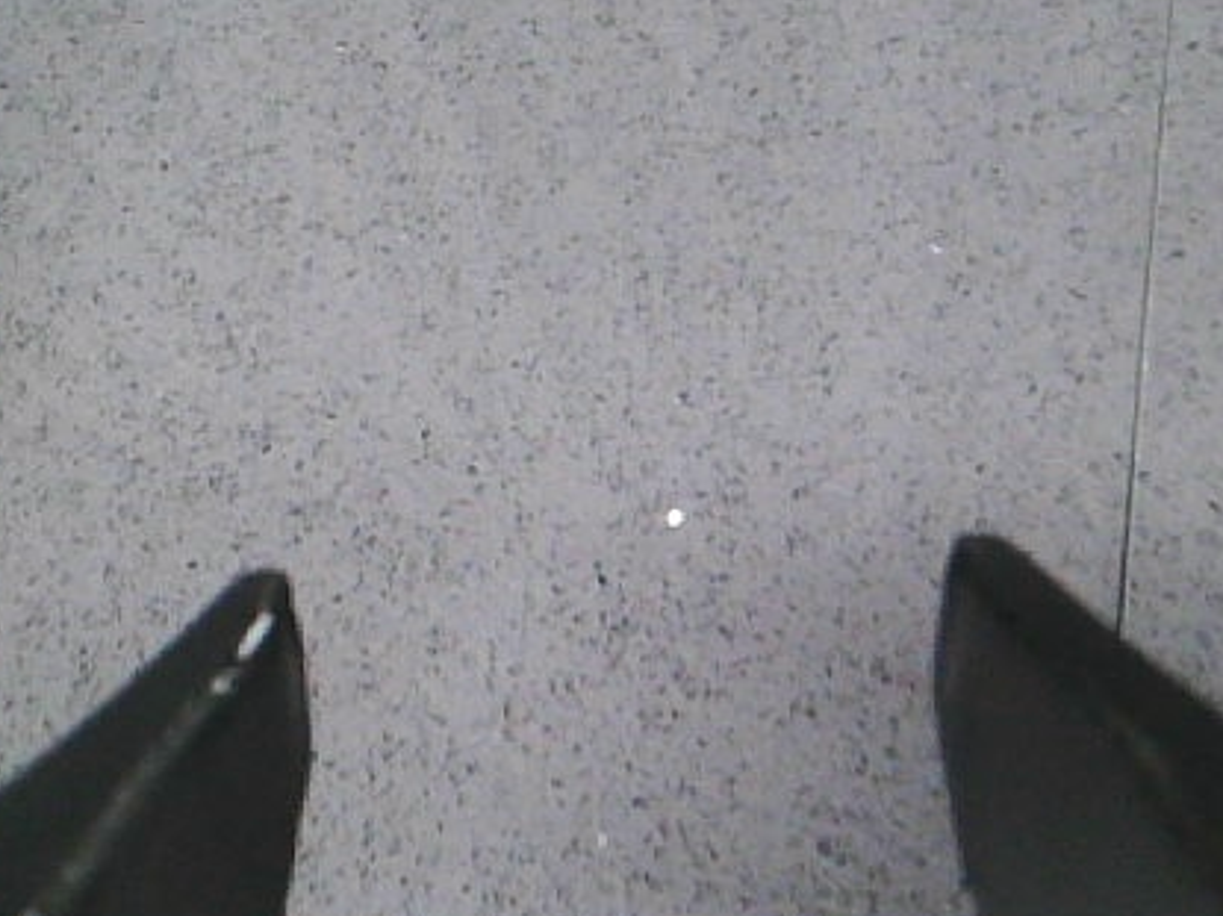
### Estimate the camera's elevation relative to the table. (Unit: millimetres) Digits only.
346

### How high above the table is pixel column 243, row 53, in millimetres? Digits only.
0

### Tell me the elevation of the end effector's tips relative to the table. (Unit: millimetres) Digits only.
228

